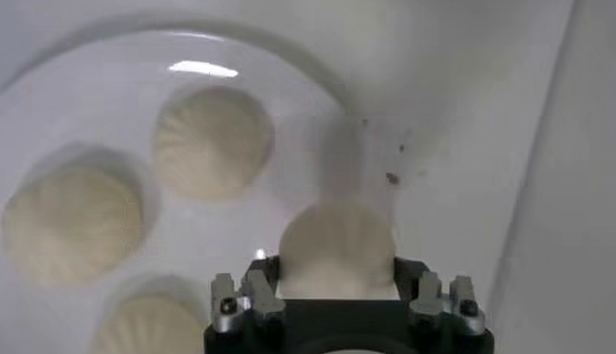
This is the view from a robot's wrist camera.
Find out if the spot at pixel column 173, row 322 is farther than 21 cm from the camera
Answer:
Yes
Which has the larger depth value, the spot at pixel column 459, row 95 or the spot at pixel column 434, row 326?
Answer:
The spot at pixel column 459, row 95
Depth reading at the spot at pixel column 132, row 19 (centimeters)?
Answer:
27.9 cm
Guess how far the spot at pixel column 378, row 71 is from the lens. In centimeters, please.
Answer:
33.0 cm
